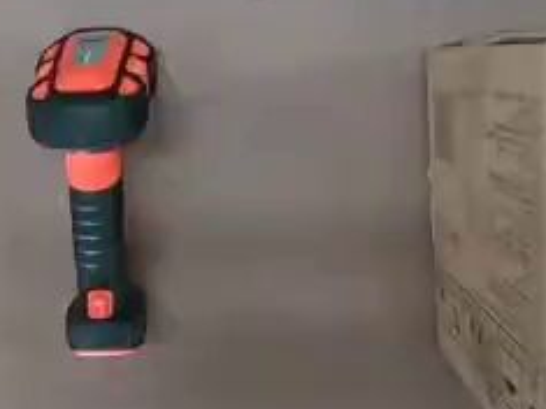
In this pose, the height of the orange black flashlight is 97 millimeters.
